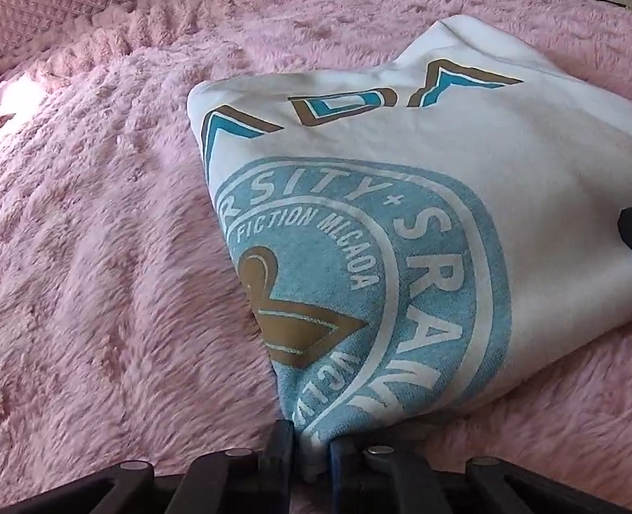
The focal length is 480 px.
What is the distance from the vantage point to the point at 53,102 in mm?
986

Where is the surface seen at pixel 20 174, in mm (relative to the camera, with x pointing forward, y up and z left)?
(518, 115, 366)

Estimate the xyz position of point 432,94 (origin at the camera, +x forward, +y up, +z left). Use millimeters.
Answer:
(280, 101, -71)

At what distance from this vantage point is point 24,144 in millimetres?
686

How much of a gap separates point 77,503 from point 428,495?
0.065 meters

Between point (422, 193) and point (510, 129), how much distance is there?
0.067 metres

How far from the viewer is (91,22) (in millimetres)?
1414

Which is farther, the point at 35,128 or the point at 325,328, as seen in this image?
the point at 35,128

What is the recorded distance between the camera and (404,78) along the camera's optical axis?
1.074 feet

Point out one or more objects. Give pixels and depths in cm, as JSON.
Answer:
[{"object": "white shirt", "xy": [469, 195], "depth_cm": 17.9}]

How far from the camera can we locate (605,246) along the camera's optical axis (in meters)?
0.164

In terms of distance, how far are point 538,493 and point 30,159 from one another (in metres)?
0.673

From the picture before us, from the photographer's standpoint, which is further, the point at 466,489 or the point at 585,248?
the point at 585,248

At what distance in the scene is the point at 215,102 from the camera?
0.337 metres

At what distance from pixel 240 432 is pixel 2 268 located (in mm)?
261

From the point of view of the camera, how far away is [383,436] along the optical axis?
13.7 cm

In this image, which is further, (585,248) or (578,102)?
(578,102)

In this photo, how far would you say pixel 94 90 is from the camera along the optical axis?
845 mm
